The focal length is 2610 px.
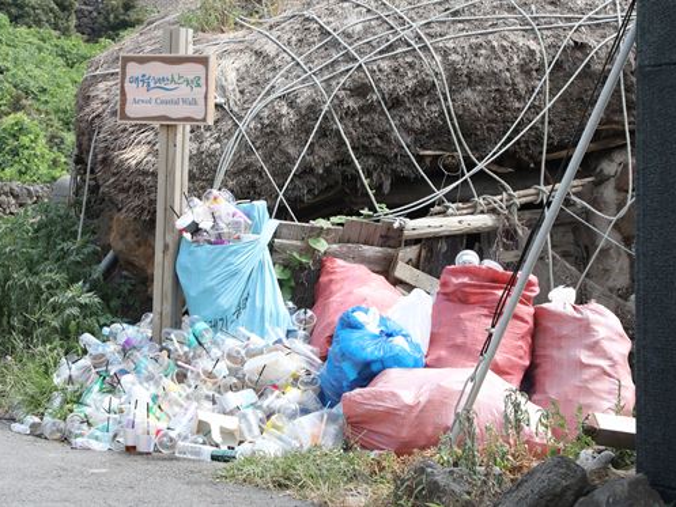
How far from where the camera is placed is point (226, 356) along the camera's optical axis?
14731 mm

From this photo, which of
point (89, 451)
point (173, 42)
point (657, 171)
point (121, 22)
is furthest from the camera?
point (121, 22)

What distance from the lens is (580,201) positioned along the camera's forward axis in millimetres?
17323

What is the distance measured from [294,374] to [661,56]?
5.69 meters

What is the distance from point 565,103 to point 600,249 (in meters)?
1.38

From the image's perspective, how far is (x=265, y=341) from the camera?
15.1 meters

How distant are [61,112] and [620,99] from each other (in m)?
37.1

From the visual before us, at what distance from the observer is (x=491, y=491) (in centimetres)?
999

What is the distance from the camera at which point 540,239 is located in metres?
10.6

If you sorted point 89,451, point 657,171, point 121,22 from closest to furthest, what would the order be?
point 657,171 < point 89,451 < point 121,22

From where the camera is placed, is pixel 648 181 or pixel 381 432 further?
pixel 381 432

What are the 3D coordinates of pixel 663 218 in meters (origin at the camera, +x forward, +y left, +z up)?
(9.11, -1.13, 0.12)

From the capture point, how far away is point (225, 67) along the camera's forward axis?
18.3m

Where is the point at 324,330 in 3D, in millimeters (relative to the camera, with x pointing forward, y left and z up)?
(15453, 81, -459)

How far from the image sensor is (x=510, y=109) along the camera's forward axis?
18.6 metres

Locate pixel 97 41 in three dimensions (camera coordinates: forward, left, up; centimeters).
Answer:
(7096, 655, 577)

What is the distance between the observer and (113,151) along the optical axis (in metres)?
18.3

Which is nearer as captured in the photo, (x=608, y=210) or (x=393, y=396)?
(x=393, y=396)

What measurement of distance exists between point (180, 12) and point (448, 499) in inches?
519

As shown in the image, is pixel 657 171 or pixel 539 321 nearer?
pixel 657 171

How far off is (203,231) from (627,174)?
3401mm

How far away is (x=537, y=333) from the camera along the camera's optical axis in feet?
46.2

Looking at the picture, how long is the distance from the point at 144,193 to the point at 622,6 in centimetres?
404
